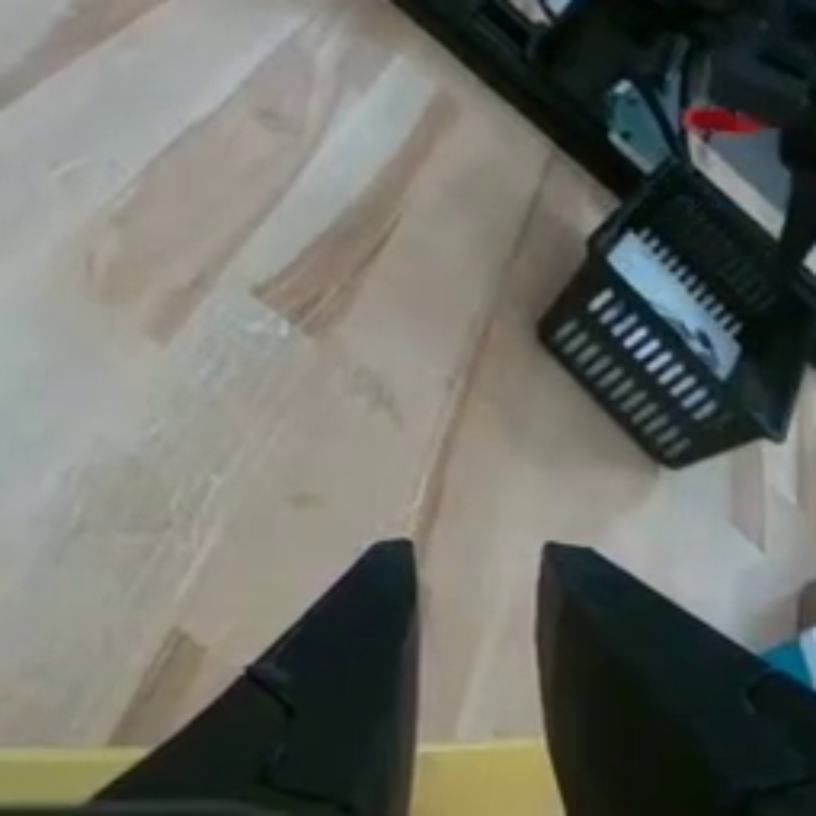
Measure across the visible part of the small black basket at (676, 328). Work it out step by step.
Real span: about 11.3 cm
Edge pixels: (595, 233), (785, 423)
Span in pixels = sqrt((785 - 595)^2 + (423 - 233)^2) = 269 px
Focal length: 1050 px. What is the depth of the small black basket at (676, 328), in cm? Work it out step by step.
Distance = focal length * real span / span in pixels = 1050 * 11.3 / 269 = 44.1 cm
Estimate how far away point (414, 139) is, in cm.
49.2
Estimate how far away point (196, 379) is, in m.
0.321
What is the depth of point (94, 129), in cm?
35.6
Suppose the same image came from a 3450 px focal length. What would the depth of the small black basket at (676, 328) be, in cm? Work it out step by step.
Distance = focal length * real span / span in pixels = 3450 * 11.3 / 269 = 144.9 cm
